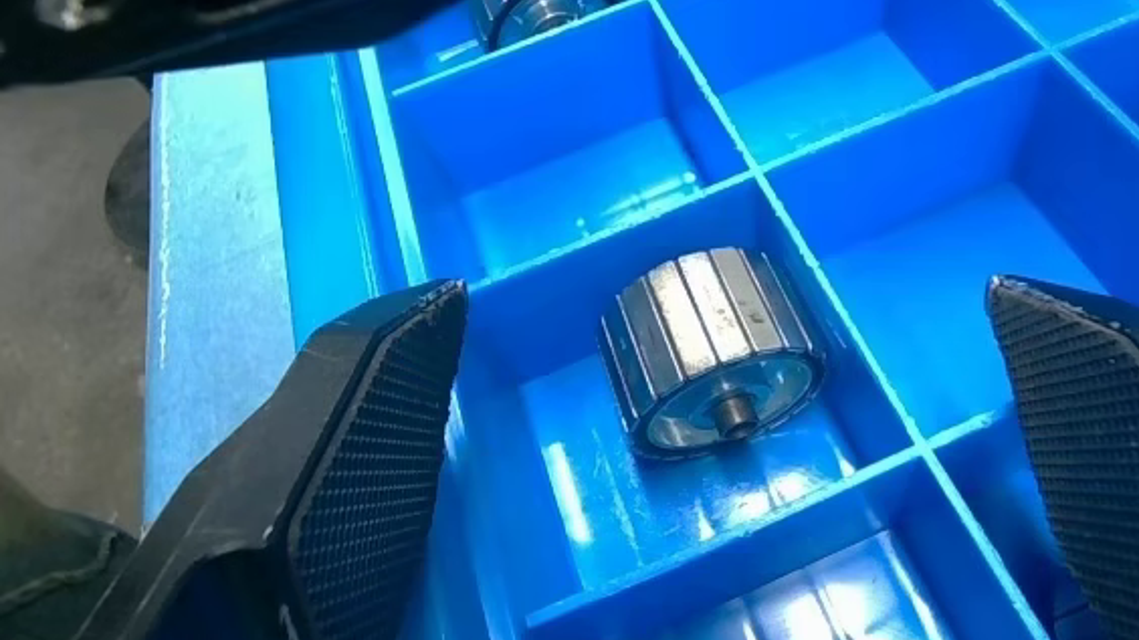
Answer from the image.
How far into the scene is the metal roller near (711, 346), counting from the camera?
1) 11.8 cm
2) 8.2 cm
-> 1
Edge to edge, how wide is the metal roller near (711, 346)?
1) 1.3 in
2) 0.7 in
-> 1
